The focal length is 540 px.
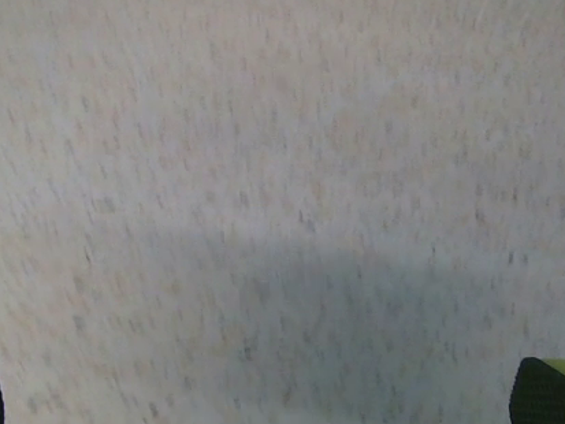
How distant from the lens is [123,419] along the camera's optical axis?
0.208 meters

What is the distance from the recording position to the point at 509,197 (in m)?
0.277

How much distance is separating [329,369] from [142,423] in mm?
77

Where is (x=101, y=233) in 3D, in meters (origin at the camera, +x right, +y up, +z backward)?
(-0.087, -0.010, -0.253)

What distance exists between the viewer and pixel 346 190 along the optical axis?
27.4 cm

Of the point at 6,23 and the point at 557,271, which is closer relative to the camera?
the point at 557,271

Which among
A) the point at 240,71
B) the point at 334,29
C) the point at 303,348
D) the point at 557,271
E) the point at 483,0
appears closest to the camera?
the point at 303,348

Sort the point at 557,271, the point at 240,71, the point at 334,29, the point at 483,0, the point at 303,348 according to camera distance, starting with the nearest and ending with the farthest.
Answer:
the point at 303,348, the point at 557,271, the point at 240,71, the point at 334,29, the point at 483,0

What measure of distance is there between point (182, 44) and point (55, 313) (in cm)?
18.5

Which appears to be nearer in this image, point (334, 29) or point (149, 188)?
point (149, 188)

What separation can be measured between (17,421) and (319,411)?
0.387 ft

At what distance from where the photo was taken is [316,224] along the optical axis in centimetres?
26.2

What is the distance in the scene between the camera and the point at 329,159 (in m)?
0.285

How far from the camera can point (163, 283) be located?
9.47 inches

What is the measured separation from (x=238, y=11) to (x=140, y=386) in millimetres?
247

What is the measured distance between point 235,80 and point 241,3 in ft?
0.250

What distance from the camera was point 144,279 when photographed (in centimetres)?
24.1

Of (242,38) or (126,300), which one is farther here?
(242,38)

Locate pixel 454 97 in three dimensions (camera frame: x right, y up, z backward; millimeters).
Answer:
(100, 67, -315)

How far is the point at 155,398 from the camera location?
213 mm

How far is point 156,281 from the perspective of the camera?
0.241 m

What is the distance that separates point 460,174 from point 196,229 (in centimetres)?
13.9

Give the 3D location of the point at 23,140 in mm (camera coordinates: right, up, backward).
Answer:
(-141, 39, -282)
